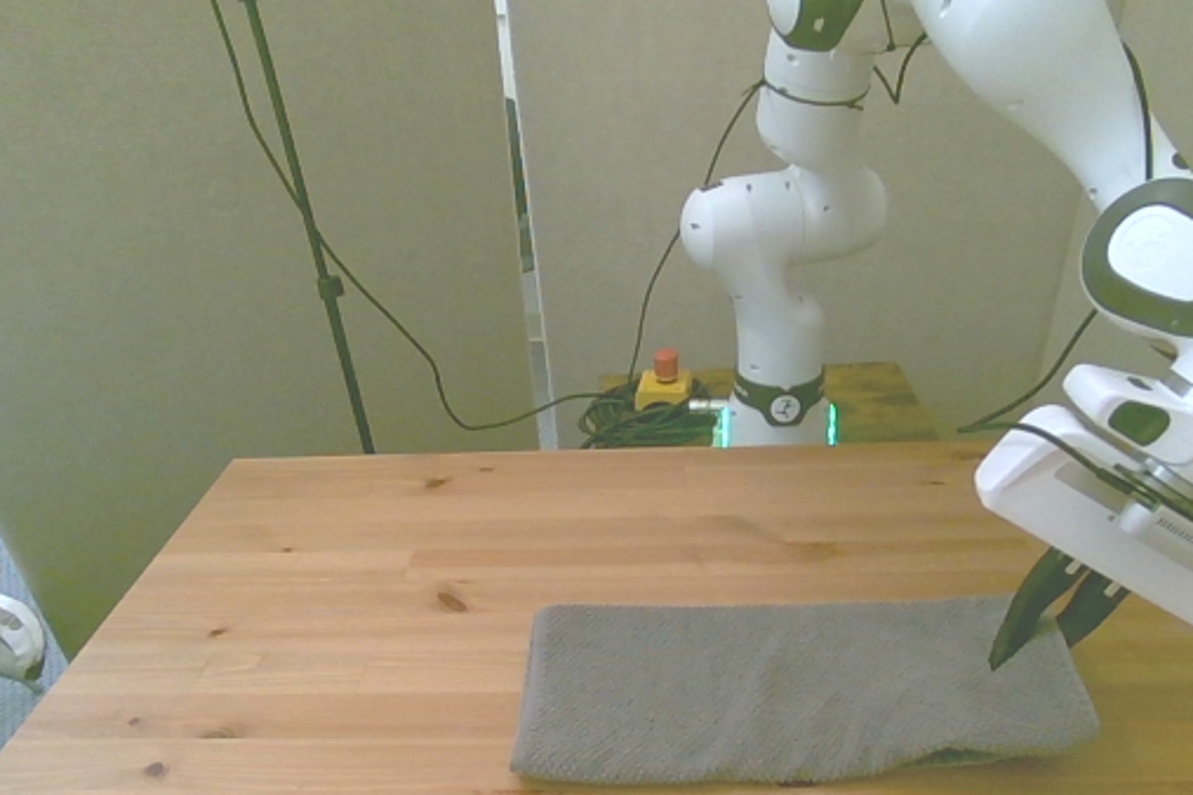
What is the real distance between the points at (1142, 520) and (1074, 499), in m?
0.045
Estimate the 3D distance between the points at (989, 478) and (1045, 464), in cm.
3.3
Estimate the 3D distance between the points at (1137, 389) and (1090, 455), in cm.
4.6
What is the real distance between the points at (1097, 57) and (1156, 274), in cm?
20.4
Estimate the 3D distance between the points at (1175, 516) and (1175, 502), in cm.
2.4
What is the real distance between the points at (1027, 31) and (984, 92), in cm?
5.2
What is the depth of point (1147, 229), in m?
0.542
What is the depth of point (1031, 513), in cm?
57.6
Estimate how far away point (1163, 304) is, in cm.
53.4
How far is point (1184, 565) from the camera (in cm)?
57.8
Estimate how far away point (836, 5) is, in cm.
73.9
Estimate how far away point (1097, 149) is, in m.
0.674
